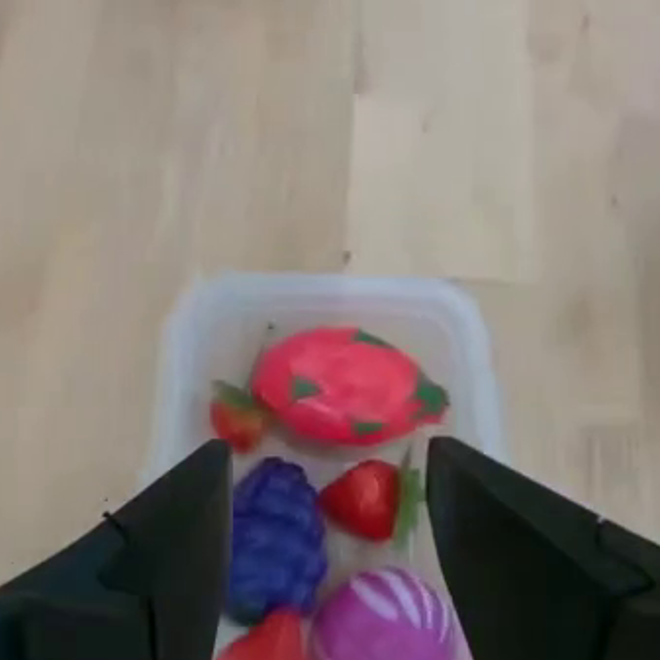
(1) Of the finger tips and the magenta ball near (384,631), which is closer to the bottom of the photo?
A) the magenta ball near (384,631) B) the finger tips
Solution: A
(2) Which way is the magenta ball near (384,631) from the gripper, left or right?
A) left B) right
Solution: B
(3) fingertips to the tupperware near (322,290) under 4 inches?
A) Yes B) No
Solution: B
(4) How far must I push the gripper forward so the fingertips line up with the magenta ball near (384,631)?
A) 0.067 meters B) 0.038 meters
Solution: A
